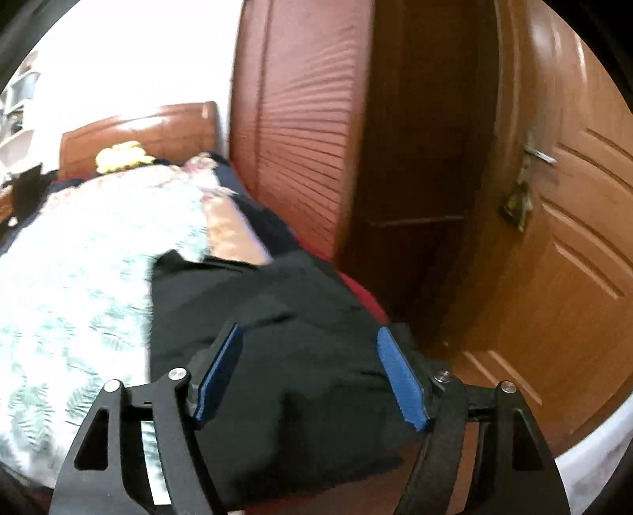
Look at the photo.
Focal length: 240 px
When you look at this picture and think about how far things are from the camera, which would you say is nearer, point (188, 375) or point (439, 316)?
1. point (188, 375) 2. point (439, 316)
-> 1
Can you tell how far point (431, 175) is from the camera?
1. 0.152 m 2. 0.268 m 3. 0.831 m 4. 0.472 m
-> 4
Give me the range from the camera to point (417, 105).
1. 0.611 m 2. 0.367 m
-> 2
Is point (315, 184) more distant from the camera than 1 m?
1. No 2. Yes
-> 1
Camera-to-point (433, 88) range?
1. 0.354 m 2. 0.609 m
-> 1
